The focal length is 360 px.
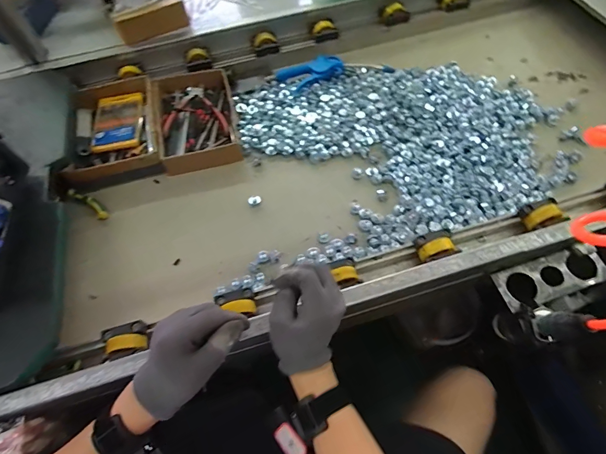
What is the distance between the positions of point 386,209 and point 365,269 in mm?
125

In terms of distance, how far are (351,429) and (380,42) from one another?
76.7 centimetres

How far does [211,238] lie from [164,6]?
518 mm

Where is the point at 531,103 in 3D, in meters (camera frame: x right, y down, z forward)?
(0.430, -0.233, 0.676)

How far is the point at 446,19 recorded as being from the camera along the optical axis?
793mm

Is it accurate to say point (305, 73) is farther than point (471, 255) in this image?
Yes

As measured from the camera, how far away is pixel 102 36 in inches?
30.69

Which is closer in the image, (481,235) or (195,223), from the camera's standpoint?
(481,235)

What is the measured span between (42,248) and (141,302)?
0.499 feet

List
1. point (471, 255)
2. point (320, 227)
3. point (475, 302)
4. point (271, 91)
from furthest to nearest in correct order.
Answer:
point (475, 302), point (271, 91), point (320, 227), point (471, 255)

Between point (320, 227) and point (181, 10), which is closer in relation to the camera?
point (320, 227)

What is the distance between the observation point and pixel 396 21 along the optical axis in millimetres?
788

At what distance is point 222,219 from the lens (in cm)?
61.4

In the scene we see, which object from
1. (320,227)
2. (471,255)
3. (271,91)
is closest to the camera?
(471,255)

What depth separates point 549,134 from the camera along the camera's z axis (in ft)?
2.12

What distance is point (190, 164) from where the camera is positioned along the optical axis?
66.1 cm

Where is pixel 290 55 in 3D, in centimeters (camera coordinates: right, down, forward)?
(-2.8, -37.7, 78.5)

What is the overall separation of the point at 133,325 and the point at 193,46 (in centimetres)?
58.7

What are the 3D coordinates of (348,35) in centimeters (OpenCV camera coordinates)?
(10.0, -42.2, 78.8)

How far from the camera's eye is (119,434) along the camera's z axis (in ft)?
1.15

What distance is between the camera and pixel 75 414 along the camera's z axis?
0.46m

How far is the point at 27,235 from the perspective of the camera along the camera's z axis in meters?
0.50

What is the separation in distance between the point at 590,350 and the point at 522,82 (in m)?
0.60
